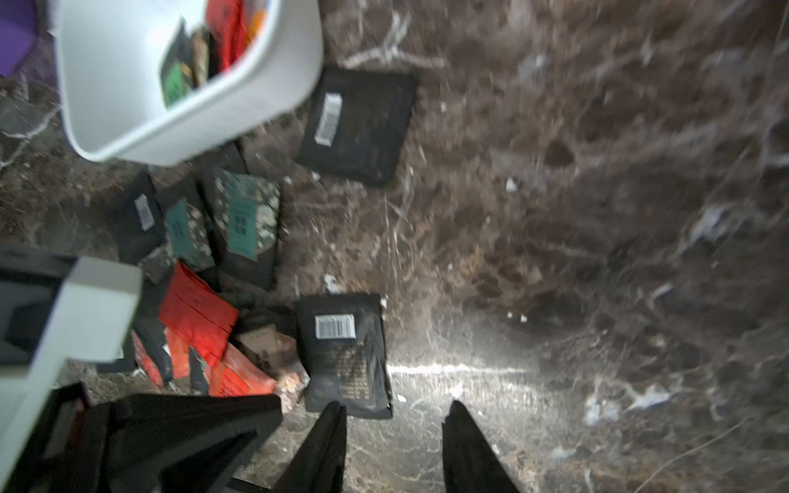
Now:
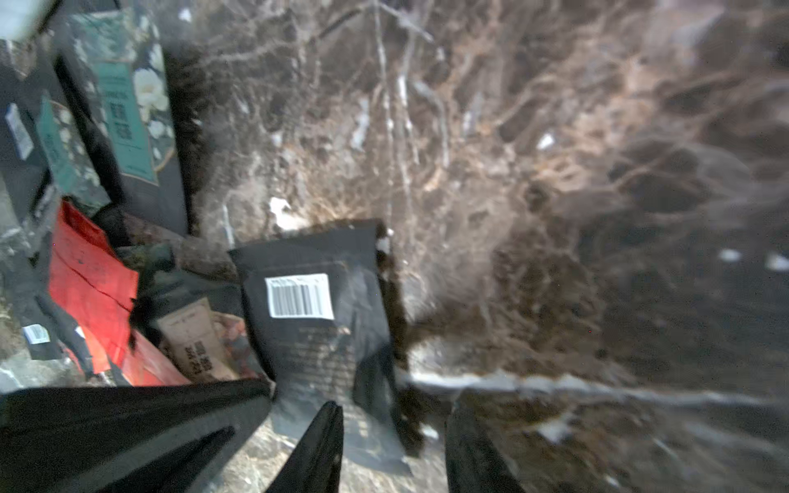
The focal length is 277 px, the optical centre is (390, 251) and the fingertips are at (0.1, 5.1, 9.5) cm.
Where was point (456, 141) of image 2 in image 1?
[416, 261]
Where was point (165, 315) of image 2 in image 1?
[245, 332]
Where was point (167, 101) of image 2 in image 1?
[275, 222]
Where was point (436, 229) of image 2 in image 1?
[407, 297]
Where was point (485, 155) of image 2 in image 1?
[428, 268]
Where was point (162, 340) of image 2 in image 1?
[241, 347]
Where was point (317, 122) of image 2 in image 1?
[354, 242]
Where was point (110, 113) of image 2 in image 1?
[234, 220]
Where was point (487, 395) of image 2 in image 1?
[429, 376]
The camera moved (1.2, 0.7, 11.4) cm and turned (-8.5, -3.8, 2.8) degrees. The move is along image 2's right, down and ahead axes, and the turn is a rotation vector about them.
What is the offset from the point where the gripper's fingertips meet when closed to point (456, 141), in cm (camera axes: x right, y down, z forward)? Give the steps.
Same point in image 1: (416, 261)
Lens distortion: small, but non-square pixels can throw off triangulation
Estimated depth ≈ 8.2 cm
Right of the camera ≈ 2.0 cm
Down from the camera ≈ -3.1 cm
From the fingertips = (right, down, depth) - fingertips = (2.0, -3.1, 8.2) - (0.1, 5.1, 9.5) = (1.9, -8.2, -1.3) cm
Is that point where the fingertips would close? no
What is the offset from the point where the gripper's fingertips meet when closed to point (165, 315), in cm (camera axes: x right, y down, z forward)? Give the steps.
Same point in image 1: (245, 332)
Lens distortion: small
Corrected for the turn = (245, 332) rotated by (8.5, 3.8, -2.8) degrees = (275, 293)
Disparity in x = 275 - 165 = 110 px
Pixels from centre = 275 - 390 = -115 px
Depth = (focal length × move right - pixels from centre × move ahead) / disparity = (277 × 1.2 - (-115) × 11.4) / 110 = (332.4 - (-1311)) / 110 = 1643.4 / 110 = 14.9 cm
Right of the camera ≈ -12.1 cm
Down from the camera ≈ 3.2 cm
From the fingertips = (right, down, depth) - fingertips = (-12.1, 3.2, 14.9) - (0.1, 5.1, 9.5) = (-12.2, -1.9, 5.4) cm
Is that point where the fingertips would close? no
